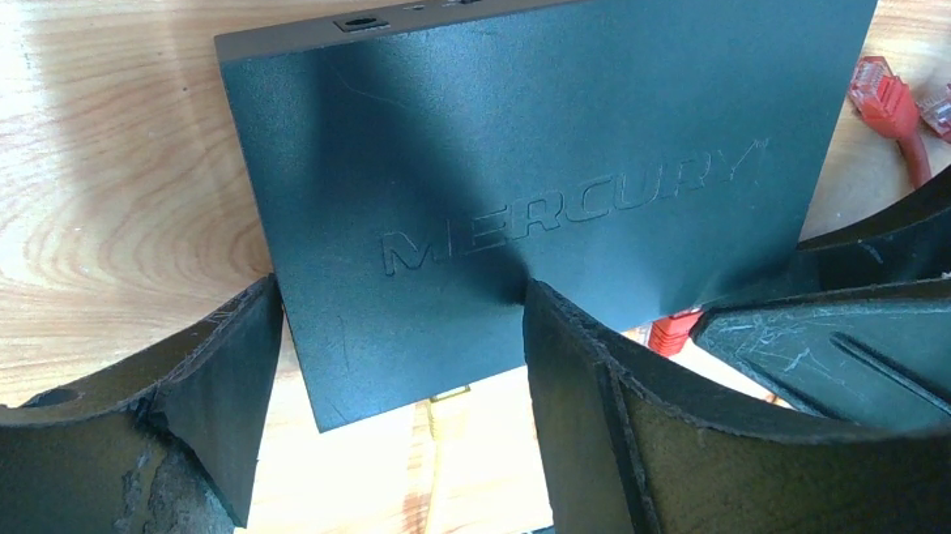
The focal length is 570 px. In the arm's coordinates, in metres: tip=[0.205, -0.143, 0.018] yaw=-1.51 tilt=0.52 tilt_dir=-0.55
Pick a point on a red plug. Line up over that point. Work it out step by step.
Red plug: at (879, 93)
Where the gripper would land: (402, 291)
Gap right in the picture ≈ 0.160 m
Gap up in the picture ≈ 0.043 m
Picture right, in the arm's axes = (cos(yaw), sin(yaw)) = (cos(-1.51), sin(-1.51)) = (0.061, -0.998)
Picture up, in the arm's axes = (-sin(yaw), cos(yaw)) = (0.998, 0.061)
Move = gap right × picture right + gap up × picture up = 0.160 × (0.061, -0.998) + 0.043 × (0.998, 0.061) = (0.053, -0.157) m
Target = tip + move = (0.205, -0.143) + (0.053, -0.157) = (0.258, -0.300) m
Distance to move = √(0.053² + (-0.157)²) = 0.166 m
Lined up before the move (within 0.02 m)? 0.166 ≥ 0.02, so no
